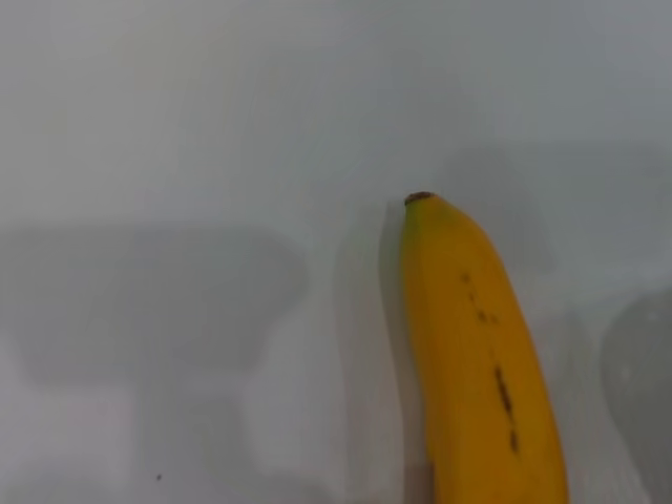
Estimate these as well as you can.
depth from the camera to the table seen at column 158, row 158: 22.2 centimeters
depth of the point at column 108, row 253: 21.0 centimeters
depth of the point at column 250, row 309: 21.2 centimeters
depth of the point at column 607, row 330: 22.9 centimeters
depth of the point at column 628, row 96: 26.0 centimeters
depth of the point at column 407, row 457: 20.6 centimeters
